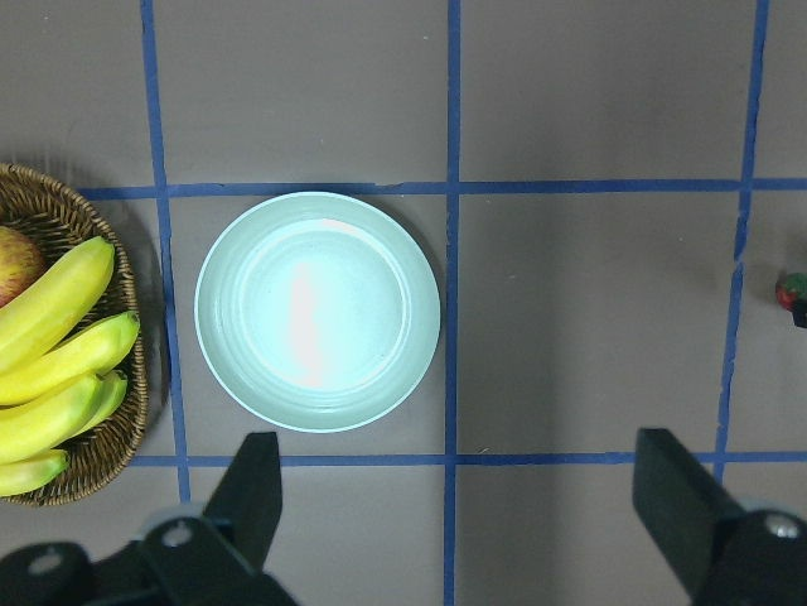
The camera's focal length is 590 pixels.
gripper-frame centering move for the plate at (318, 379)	Left 4.0 inches; down 3.9 inches
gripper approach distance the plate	13.0 inches
